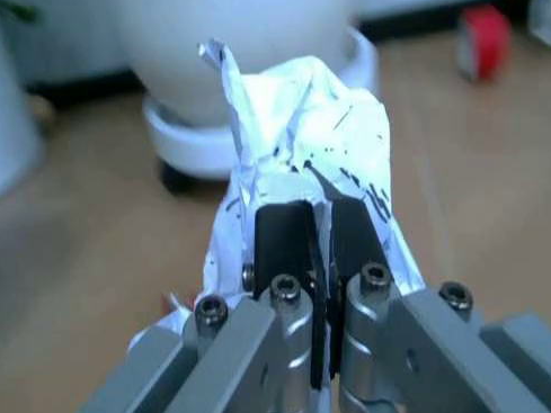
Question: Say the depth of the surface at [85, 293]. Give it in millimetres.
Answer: The surface at [85, 293] sits about 524 mm away.

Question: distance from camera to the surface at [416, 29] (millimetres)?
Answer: Its depth is about 880 mm.

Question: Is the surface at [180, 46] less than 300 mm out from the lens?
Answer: no

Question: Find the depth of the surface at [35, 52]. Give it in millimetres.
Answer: It's roughly 1091 mm from the lens.

